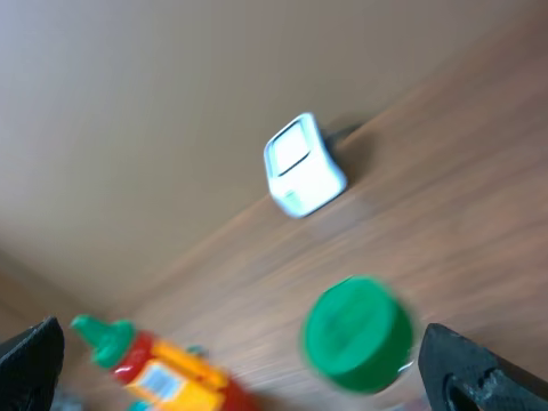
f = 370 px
**How far does the camera sit from the barcode seen at [160, 381]?
1) 210 millimeters
2) 299 millimeters**
2

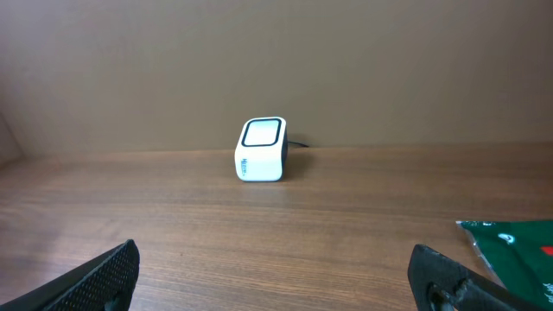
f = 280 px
**How far does the camera sit from the green packet seen at [513, 244]?
1) 309 millimeters
2) 635 millimeters**
1

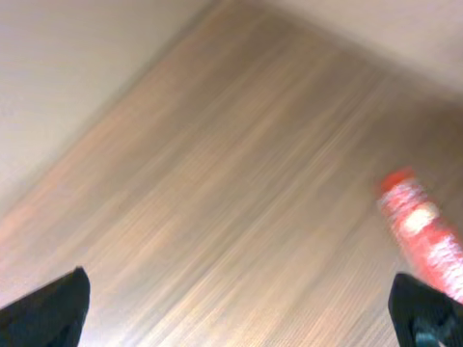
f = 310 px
**How far does the camera sit from the red packet seen at [433, 250]?
1) 282 millimeters
2) 142 millimeters**
1

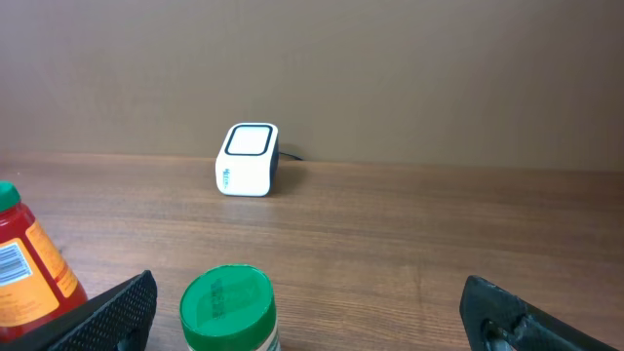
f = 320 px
**How far does the camera sit from the barcode seen at [18, 264]?
1) 236 millimeters
2) 112 millimeters**
1

